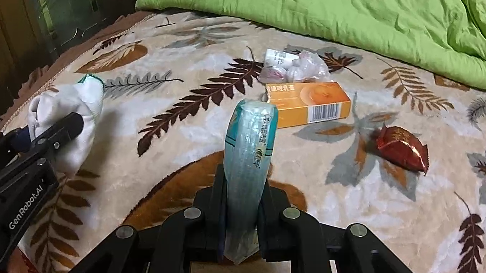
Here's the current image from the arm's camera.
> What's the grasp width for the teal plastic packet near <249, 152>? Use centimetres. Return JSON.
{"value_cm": 1.7}
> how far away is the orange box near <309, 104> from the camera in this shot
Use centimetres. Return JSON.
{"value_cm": 23.2}
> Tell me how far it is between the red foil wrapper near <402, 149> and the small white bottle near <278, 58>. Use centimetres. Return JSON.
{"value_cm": 19.9}
